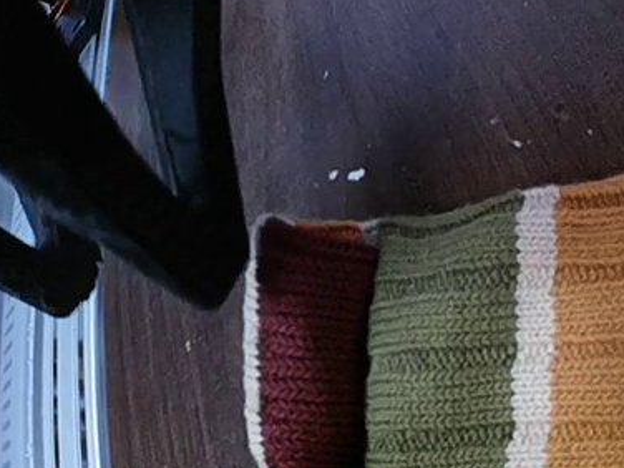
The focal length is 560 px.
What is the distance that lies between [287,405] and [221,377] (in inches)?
2.07

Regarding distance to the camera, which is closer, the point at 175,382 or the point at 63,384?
the point at 175,382

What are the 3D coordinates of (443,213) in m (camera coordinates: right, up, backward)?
(0.023, 0.003, -0.097)

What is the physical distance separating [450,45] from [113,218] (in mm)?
77

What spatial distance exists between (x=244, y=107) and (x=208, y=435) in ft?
0.303

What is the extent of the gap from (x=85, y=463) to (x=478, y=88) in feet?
0.593

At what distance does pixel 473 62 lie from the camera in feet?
0.343

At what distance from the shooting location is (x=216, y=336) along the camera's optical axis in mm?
144

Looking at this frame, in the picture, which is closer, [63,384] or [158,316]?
[158,316]

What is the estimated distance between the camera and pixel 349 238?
0.333ft

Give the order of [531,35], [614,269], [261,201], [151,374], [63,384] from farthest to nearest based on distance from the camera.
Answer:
[63,384]
[151,374]
[261,201]
[531,35]
[614,269]

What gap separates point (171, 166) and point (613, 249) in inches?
2.65

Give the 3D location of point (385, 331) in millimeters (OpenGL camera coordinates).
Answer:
(12, -16, -89)

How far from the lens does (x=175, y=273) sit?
79 mm

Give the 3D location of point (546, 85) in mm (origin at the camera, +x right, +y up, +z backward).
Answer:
(42, 26, -91)

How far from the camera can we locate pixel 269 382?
0.092 meters

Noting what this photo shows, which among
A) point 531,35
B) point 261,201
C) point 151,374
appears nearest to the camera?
point 531,35

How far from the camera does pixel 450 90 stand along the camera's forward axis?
107 mm

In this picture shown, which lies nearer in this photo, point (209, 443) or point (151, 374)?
point (209, 443)

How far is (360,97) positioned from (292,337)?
0.197ft

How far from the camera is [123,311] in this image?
188 mm

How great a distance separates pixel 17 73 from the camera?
0.163ft

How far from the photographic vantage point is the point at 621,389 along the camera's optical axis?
0.214 feet
